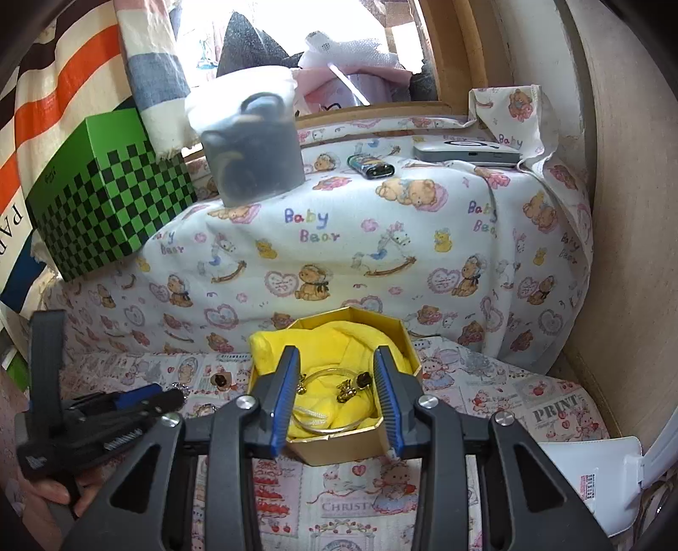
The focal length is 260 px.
Guess how far the spot at pixel (442,268) is from the lens.
[a] 18.8cm
[b] 37.6cm
[a]

Quick one: the gold box at (339,445) nearer the lens than the spot at pixel (220,208)?
[a] No
[b] Yes
[b]

What is the Euclidean distance between the spot at pixel (358,215) and the gold box at (339,445)?
[a] 62.7cm
[b] 14.4cm
[c] 6.9cm
[d] 30.0cm
[b]

Please report the distance between the lens and the spot at pixel (522,390).
[a] 17.1cm
[b] 29.6cm
[a]

